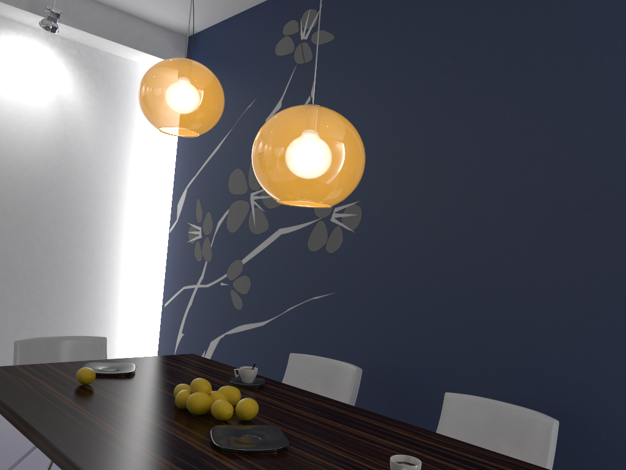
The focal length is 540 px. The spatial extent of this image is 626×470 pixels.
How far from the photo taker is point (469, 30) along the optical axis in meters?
3.10

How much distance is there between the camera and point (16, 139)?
15.2ft

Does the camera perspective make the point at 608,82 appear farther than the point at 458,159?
No

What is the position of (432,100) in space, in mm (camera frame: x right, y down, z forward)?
(713, -804, 3232)

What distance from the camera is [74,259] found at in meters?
4.99

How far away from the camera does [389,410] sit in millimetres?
3244

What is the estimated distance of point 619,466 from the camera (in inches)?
92.6

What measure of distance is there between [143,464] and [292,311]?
2.53 m

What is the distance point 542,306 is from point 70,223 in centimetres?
409

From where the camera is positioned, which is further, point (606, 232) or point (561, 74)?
point (561, 74)

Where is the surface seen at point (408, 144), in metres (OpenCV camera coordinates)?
(0.58, -0.55, 3.33)

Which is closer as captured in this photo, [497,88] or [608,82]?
[608,82]

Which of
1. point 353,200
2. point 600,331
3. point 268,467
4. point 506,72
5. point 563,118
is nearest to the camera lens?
point 268,467

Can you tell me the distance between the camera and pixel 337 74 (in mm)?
3832

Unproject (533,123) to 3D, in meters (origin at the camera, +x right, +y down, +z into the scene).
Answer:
(1.13, -0.57, 2.77)

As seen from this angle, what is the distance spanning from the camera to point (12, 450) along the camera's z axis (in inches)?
137

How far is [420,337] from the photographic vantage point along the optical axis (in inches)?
123

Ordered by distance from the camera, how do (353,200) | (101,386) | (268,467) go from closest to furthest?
(268,467), (101,386), (353,200)

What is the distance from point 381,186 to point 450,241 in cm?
62

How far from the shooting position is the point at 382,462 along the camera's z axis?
158cm

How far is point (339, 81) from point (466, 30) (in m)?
0.99

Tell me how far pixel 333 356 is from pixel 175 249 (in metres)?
2.25

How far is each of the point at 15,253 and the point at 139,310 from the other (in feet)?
4.22
